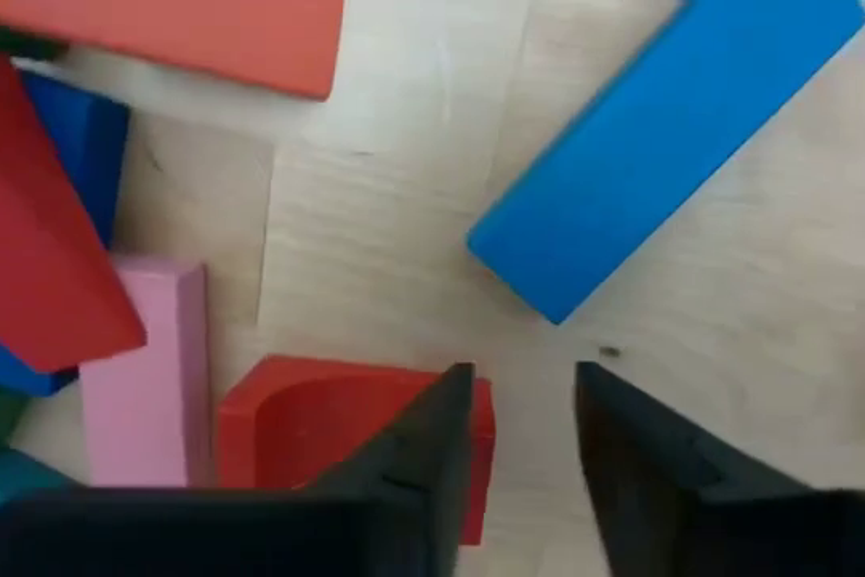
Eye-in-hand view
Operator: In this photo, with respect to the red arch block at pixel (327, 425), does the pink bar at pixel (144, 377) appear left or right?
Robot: left
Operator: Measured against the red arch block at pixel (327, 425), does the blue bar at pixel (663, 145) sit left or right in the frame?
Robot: right
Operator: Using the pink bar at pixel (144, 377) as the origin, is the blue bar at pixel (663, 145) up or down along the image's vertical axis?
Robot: up
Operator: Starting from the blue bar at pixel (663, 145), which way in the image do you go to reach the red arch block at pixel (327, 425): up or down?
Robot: down
